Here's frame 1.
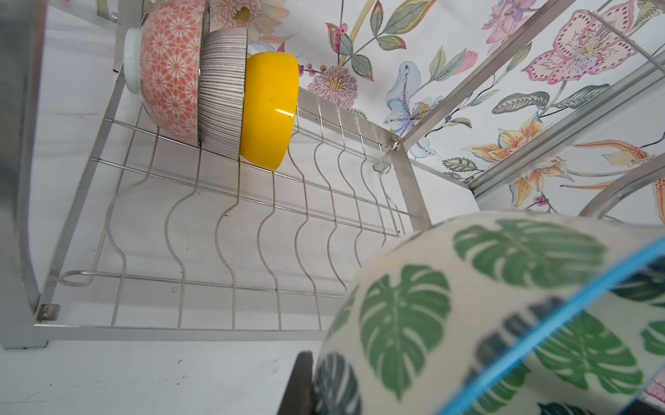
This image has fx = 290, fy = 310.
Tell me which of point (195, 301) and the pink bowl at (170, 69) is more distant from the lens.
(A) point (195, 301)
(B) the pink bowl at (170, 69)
A

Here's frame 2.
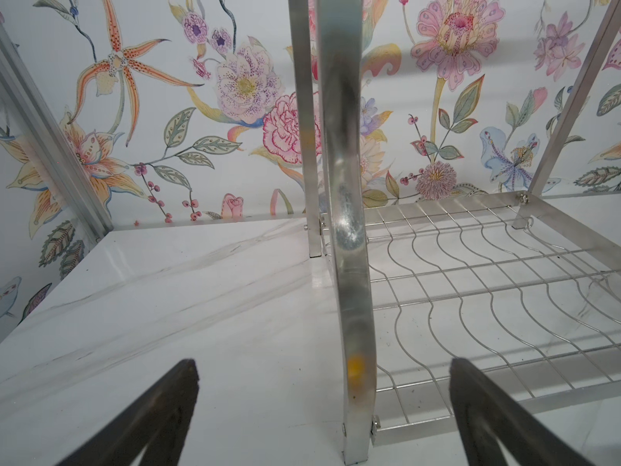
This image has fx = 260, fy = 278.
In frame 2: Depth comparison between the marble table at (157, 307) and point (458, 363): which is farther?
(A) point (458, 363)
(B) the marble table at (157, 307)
B

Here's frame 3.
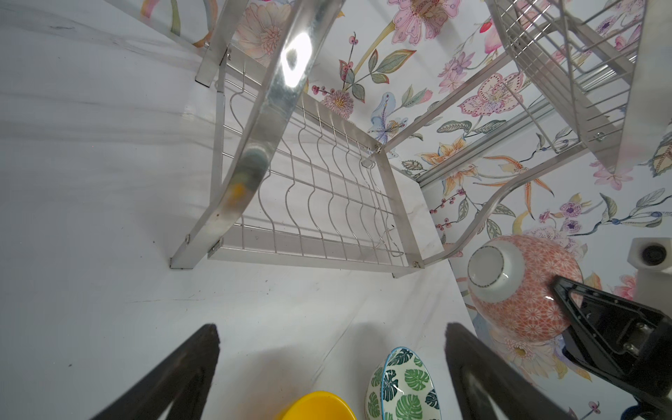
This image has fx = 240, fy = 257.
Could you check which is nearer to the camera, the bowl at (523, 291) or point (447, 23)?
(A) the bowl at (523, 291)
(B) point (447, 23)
A

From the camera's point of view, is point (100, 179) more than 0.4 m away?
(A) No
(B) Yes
A

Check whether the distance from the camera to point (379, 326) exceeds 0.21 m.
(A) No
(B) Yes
B

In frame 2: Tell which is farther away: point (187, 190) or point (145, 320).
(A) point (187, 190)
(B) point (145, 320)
A

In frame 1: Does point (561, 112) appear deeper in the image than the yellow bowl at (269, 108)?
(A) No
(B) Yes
B

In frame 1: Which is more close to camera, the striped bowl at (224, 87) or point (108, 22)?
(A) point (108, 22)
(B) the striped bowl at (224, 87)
B

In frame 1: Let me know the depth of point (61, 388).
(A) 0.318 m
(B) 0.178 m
B

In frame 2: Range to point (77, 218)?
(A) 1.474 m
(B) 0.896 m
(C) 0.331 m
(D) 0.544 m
D

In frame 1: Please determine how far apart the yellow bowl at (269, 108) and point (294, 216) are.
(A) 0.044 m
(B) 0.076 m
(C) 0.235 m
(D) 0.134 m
D

